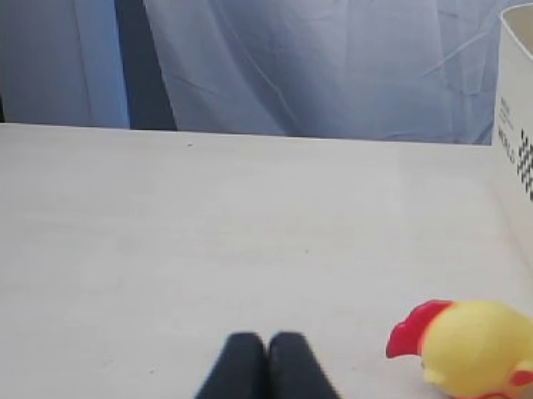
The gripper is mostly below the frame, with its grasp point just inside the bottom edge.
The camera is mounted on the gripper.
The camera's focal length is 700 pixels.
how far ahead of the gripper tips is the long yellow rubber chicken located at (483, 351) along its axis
about 20 cm
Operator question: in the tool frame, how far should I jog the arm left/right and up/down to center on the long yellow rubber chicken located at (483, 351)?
right: 11 cm, then down: 12 cm
